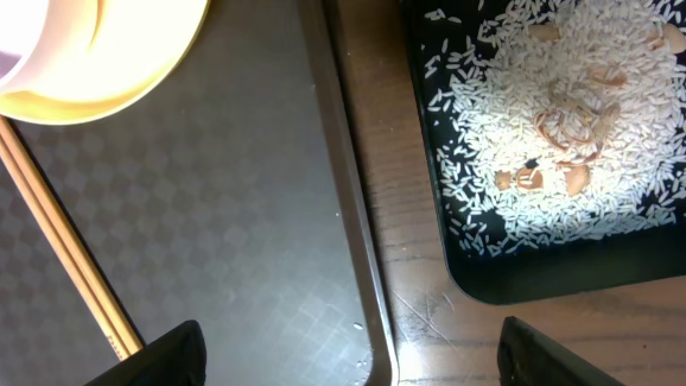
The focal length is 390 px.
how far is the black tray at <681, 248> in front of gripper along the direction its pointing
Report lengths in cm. roughly 9.5 cm
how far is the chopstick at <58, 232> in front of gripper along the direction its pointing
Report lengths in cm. roughly 13.8 cm
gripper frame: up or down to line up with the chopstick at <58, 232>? down
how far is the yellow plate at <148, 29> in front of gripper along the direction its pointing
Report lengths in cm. roughly 15.8 cm
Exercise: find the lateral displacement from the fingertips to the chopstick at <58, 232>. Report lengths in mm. left 178 mm
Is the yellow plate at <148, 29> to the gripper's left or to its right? left
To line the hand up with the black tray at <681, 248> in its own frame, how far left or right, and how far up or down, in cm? right 16.8 cm, then down 2.4 cm
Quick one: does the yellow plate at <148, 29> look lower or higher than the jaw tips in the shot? higher
